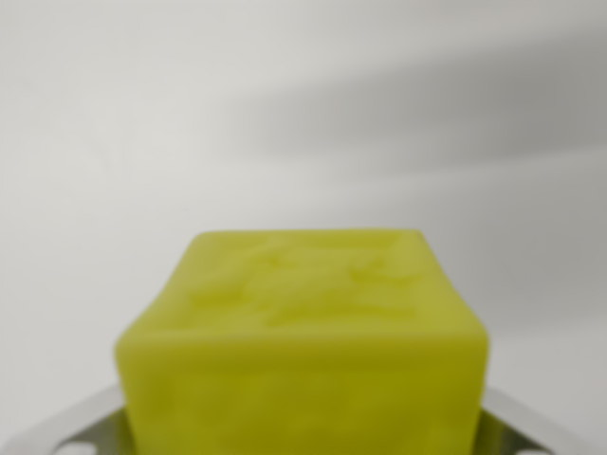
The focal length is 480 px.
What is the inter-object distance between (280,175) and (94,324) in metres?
0.198

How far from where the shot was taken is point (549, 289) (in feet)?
1.233

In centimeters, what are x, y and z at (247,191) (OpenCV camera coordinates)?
(-4.8, -2.9, 36.3)

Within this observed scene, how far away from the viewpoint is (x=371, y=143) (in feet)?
1.151

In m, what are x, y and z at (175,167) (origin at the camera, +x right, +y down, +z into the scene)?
(-0.101, -0.046, 0.359)

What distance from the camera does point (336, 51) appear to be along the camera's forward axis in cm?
33.3

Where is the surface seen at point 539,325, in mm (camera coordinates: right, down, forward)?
(182, 77, 385)

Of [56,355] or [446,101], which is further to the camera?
[56,355]

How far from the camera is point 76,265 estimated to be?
382 millimetres

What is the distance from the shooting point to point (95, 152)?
357 millimetres

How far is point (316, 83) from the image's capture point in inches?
13.38

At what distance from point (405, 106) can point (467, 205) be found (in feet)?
0.286

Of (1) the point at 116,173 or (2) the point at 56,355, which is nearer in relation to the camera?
(1) the point at 116,173

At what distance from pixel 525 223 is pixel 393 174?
0.106m

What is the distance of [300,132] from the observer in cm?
35.0

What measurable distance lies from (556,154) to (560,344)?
0.154 metres

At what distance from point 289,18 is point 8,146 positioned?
22.7 centimetres

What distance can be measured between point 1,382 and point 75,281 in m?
0.120

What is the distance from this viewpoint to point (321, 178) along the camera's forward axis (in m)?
0.359

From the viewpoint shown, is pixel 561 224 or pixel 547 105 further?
pixel 561 224

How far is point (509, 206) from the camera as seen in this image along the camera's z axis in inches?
14.14
